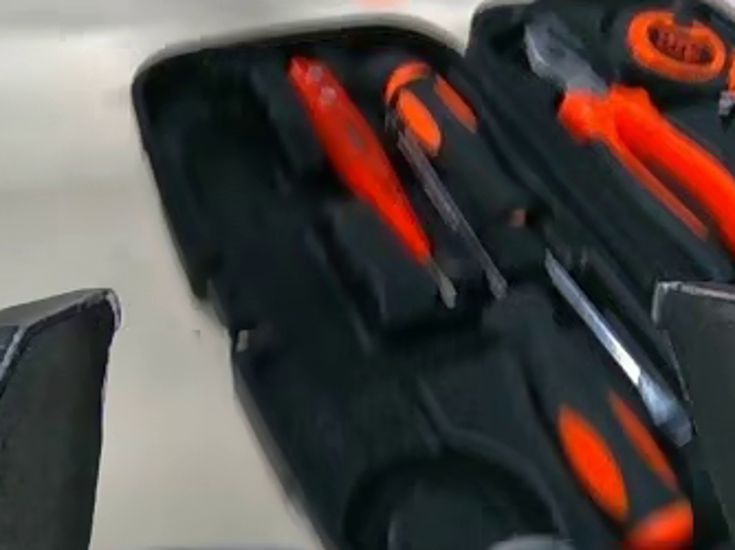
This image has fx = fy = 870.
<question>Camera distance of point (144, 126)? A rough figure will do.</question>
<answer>31 cm.</answer>
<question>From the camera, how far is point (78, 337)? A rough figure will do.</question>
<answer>9 cm.</answer>
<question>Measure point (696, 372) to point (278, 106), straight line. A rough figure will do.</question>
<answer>25 cm.</answer>
